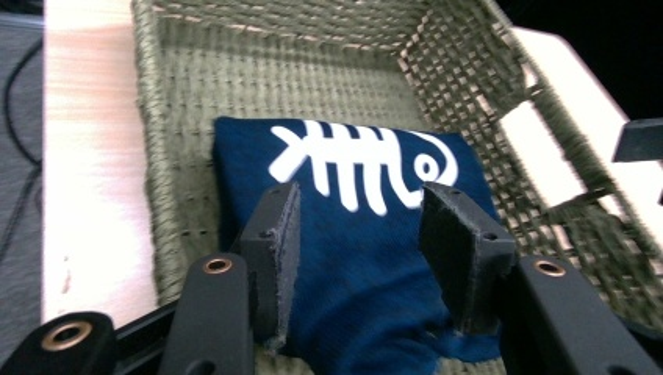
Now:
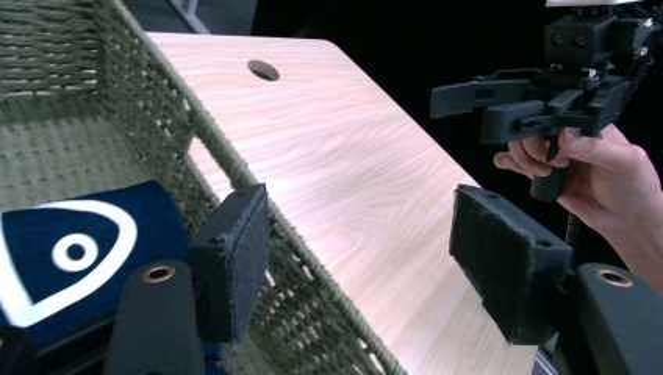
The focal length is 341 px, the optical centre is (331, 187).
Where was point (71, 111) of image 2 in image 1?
[380, 65]
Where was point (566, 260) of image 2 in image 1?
on the gripper
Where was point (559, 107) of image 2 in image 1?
out of view
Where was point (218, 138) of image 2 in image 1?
[562, 113]
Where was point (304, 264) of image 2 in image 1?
[632, 238]
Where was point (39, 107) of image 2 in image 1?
[363, 58]
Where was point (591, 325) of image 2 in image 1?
on the gripper
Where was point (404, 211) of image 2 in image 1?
hidden
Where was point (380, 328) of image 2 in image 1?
hidden
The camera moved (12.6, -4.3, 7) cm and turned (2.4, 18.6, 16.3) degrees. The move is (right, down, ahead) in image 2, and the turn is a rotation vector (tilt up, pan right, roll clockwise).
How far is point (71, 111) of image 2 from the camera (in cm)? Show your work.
Same point in image 1: (380, 65)
Lens distortion: small
With the camera's turn undone = (380, 65) rotated by (-2.4, -18.6, -16.3) degrees = (235, 85)
Disparity in x = 235 − 71 = 164 px
Pixels from centre = 235 − 331 = -96 px
Depth = (focal length × move right − pixels from centre × move ahead) / disparity = (341 × 12.6 − (-96) × 7) / 164 = (4296.6 − (-672)) / 164 = 4968.6 / 164 = 30.3 cm
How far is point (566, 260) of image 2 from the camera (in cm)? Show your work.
Same point in image 1: it moves with the camera, so can't triangulate
Estimated depth ≈ 7.0 cm
